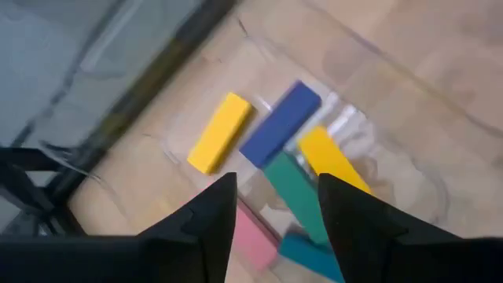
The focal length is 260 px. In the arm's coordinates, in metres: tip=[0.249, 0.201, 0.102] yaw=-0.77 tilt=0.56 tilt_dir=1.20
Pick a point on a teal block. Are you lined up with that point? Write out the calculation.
Teal block: pixel (285, 174)
Spot straight below the gripper: (295, 186)
Gap right in the image ~ -0.007 m
Gap up in the image ~ 0.010 m
Image right, in the arm's axes = (cos(yaw), sin(yaw)) = (cos(-0.77), sin(-0.77)) = (0.718, -0.696)
Image up, in the arm's axes = (-sin(yaw), cos(yaw)) = (0.696, 0.718)
Move = gap right * image right + gap up * image up = -0.007 * (0.718, -0.696) + 0.010 * (0.696, 0.718) = (0.002, 0.012) m
Target = tip + move = (0.249, 0.201) + (0.002, 0.012) = (0.251, 0.213) m
Distance to move = sqrt(0.002**2 + 0.012**2) = 0.012 m
Lined up (within 0.02 m)? 0.012 < 0.02, so yes
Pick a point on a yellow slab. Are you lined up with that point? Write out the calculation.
Yellow slab: pixel (233, 111)
Spot straight below the gripper: (295, 186)
Gap right in the image ~ -0.050 m
Gap up in the image ~ 0.064 m
Image right, in the arm's axes = (cos(yaw), sin(yaw)) = (cos(-0.77), sin(-0.77)) = (0.718, -0.696)
Image up, in the arm's axes = (-sin(yaw), cos(yaw)) = (0.696, 0.718)
Move = gap right * image right + gap up * image up = -0.050 * (0.718, -0.696) + 0.064 * (0.696, 0.718) = (0.009, 0.081) m
Target = tip + move = (0.249, 0.201) + (0.009, 0.081) = (0.258, 0.282) m
Distance to move = sqrt(0.009**2 + 0.081**2) = 0.081 m
Lined up (within 0.02 m)? 0.081 >= 0.02, so no
